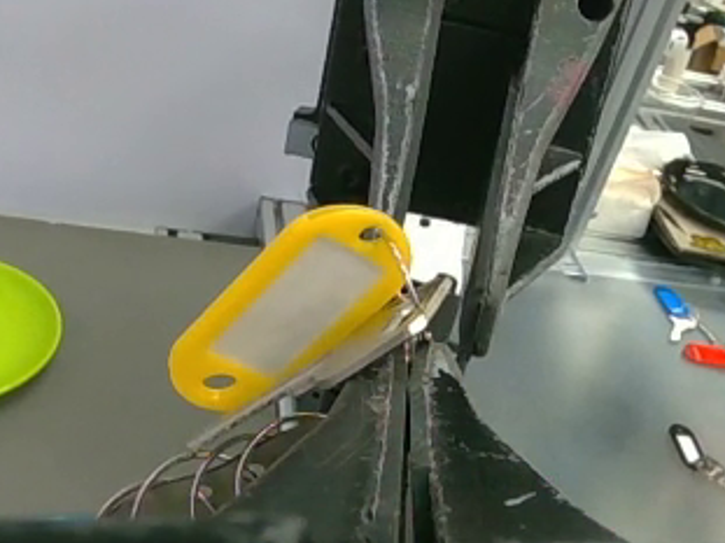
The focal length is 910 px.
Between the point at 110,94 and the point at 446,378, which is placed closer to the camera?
the point at 446,378

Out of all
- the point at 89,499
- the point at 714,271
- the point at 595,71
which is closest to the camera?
the point at 595,71

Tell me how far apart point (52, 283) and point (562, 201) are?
540mm

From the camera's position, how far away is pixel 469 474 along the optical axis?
0.297 ft

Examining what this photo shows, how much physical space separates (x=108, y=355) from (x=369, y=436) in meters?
0.562

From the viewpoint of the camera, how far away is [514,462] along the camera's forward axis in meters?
0.095

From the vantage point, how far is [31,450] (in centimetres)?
55.5

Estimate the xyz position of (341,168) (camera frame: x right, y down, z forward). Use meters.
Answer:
(-0.005, -0.025, 0.218)

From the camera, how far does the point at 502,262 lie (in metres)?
0.166

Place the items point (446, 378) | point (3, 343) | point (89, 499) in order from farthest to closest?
point (3, 343)
point (89, 499)
point (446, 378)

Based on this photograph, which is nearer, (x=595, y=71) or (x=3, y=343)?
(x=595, y=71)

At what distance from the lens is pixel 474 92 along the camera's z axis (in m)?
0.220

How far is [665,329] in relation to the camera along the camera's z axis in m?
0.833

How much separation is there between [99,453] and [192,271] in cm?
20.5

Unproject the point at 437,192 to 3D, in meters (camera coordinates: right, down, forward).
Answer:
(0.019, -0.020, 0.231)

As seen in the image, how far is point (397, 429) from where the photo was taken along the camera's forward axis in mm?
105

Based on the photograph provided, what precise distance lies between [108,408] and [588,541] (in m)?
0.594

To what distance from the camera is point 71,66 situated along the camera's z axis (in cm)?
72.7

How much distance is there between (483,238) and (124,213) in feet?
2.240

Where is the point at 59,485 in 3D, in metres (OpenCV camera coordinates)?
(-0.176, 0.124, 0.539)

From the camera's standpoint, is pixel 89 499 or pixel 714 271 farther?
pixel 714 271

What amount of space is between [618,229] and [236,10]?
18.31 inches

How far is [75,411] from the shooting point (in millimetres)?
589
